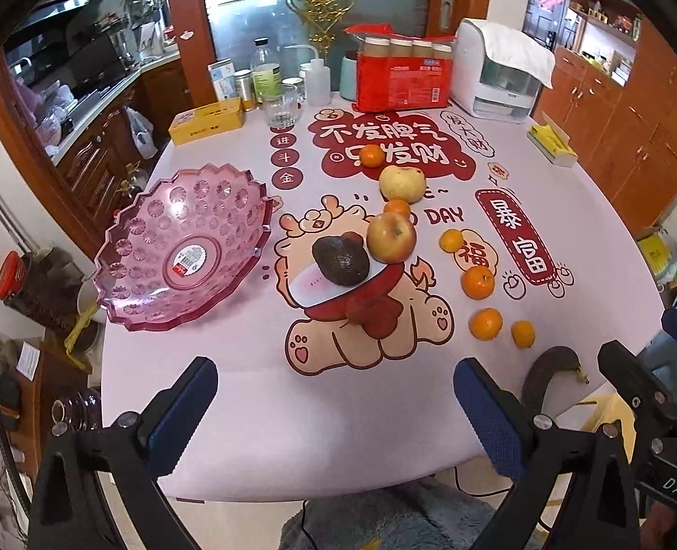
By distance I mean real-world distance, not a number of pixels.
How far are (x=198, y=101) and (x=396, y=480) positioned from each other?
917 mm

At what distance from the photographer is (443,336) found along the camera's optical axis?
0.32 m

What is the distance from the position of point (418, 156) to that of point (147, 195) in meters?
0.49

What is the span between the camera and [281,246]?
0.39m

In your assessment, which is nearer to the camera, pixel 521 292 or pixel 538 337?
pixel 538 337

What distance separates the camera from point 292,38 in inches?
21.99

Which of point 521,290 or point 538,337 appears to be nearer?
point 538,337

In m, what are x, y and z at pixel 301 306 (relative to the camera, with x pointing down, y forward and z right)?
(0.038, 0.338, -0.045)

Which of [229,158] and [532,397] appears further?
[229,158]

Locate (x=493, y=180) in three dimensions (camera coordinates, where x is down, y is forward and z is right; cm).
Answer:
(-19.1, 48.4, 31.0)

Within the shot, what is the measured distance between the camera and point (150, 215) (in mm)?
371

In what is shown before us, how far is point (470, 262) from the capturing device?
376mm

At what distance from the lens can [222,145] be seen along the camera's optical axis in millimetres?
536

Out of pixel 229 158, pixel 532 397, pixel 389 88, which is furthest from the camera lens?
pixel 389 88

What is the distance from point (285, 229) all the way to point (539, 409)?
16.44 inches

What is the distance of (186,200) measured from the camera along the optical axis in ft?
1.29

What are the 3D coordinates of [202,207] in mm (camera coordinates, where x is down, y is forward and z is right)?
(-106, 397, -211)

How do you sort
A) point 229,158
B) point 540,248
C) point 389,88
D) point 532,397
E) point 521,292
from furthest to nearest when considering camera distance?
point 389,88 → point 229,158 → point 540,248 → point 521,292 → point 532,397

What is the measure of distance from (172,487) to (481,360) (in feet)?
1.31

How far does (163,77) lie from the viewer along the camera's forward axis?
1383mm

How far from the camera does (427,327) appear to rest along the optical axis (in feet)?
1.07

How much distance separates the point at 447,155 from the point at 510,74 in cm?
37.3

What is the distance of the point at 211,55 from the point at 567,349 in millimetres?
961
